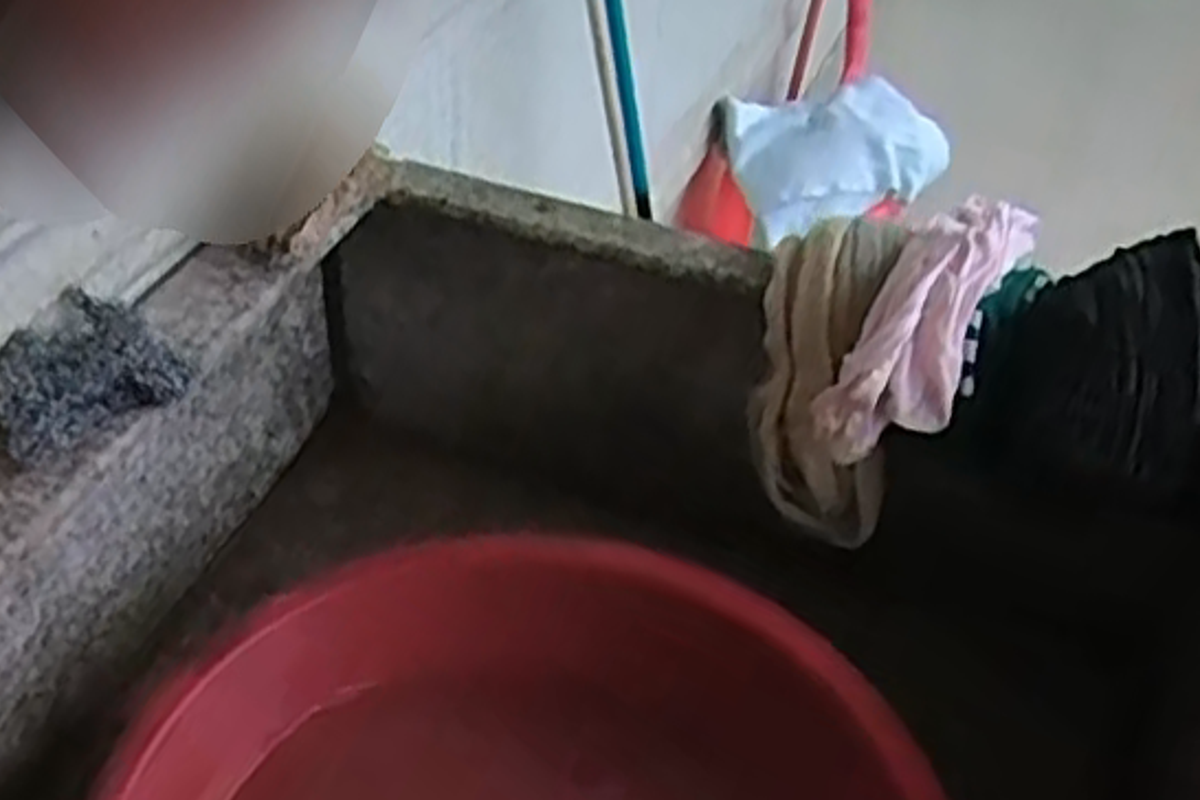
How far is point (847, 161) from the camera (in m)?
1.702
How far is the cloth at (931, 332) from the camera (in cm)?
66.4
